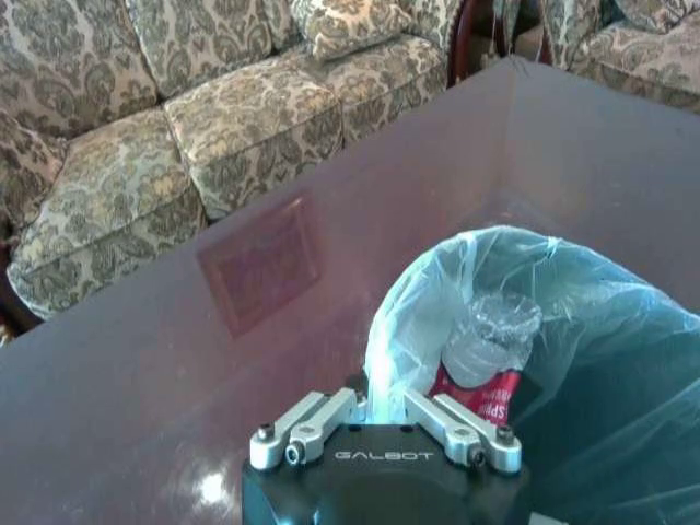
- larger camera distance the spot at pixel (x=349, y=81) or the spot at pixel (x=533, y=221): The spot at pixel (x=349, y=81)
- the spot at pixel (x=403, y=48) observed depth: 145 centimeters
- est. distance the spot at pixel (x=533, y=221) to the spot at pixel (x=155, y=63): 148 centimeters
